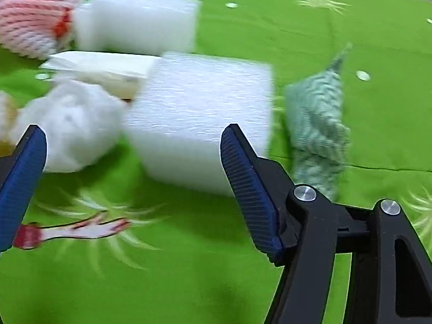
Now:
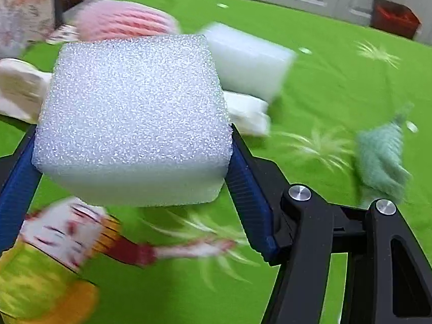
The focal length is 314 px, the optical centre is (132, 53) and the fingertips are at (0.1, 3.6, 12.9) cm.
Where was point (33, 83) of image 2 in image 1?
out of view
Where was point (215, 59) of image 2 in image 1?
[109, 19]
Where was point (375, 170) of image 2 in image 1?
[306, 129]
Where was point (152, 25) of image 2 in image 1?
out of view
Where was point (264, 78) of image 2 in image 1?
[169, 34]
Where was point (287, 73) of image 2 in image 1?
[196, 26]
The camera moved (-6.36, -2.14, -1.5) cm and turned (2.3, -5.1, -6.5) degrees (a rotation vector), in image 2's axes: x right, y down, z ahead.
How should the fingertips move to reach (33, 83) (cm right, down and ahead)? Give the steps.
Same point in image 1: out of view, so can't triangulate
Depth by eye ≈ 25.4 cm
Right of the camera ≈ -8.3 cm
Down from the camera ≈ 2.6 cm
From the fingertips = (right, down, depth) − fingertips = (-8.3, 2.6, 25.4) − (0.1, 3.6, 12.9) = (-8.4, -1.0, 12.5) cm
Between the fingers? no
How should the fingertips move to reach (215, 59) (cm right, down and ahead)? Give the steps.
Same point in image 1: (109, 19)
Lens distortion: small
Corrected for the turn = (109, 19) rotated by (-2.3, 5.1, 6.5) degrees = (140, 31)
Parallax in x = 140 − 215 = -75 px
Pixels from centre = 140 − 132 = 8 px
Depth = (focal length × move right − pixels from centre × move ahead) / parallax = (314 × (-6.36) − 8 × (-1.5)) / (-75) = (-1997.04 − (-12)) / (-75) = -1985.04 / (-75) = 26.5 cm
Right of the camera = (x − centre x) × depth / focal length = (215 − 132) × 26.5 / 314 = 7.0 cm
Down from the camera = (y − centre y) × depth / focal length = (59 − 53) × 26.5 / 314 = 0.5 cm
From the fingertips = (right, down, depth) − fingertips = (7.0, 0.5, 26.5) − (0.1, 3.6, 12.9) = (6.9, -3.1, 13.6) cm
Between the fingers? no
